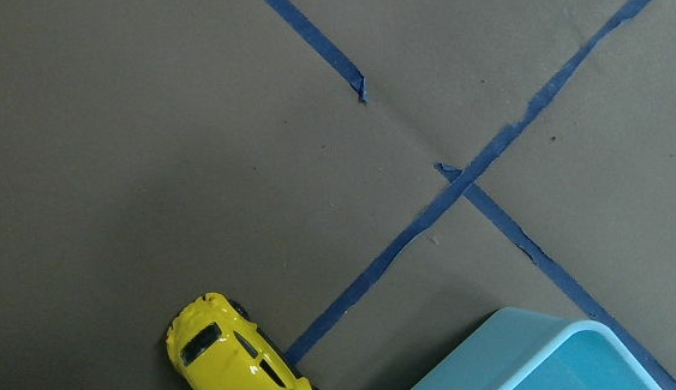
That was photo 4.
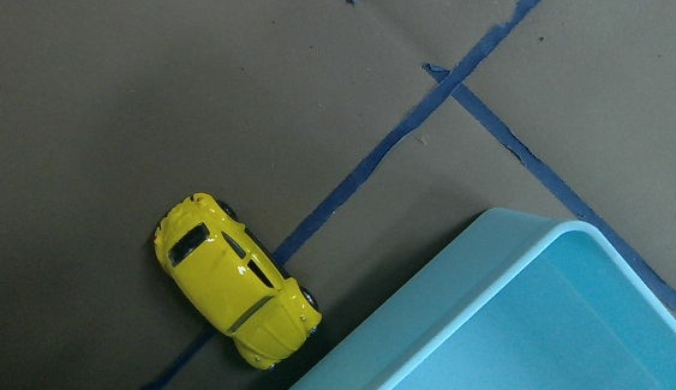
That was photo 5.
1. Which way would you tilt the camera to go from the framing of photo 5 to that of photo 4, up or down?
up
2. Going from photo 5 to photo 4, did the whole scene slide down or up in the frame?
down
